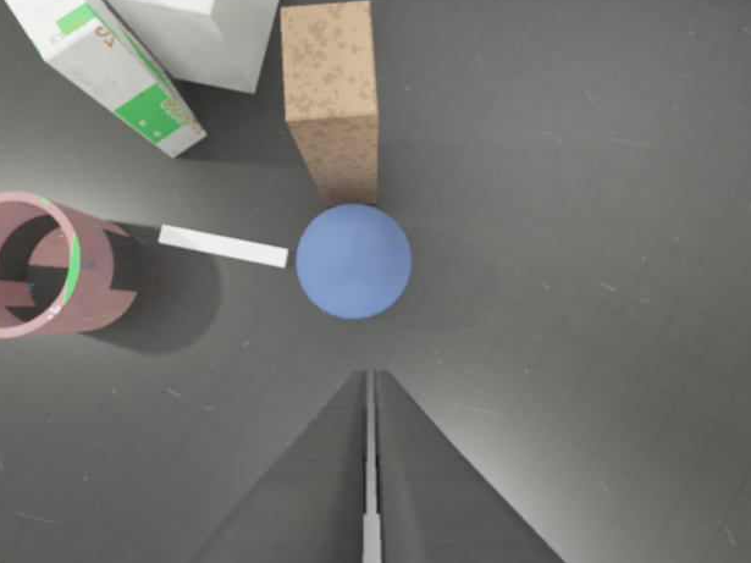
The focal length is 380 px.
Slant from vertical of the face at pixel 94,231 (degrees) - 1°
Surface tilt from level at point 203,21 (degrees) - 90°
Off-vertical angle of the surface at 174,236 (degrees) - 89°
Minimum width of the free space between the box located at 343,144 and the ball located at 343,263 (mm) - 9 mm
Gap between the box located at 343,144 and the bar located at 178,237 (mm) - 34 mm
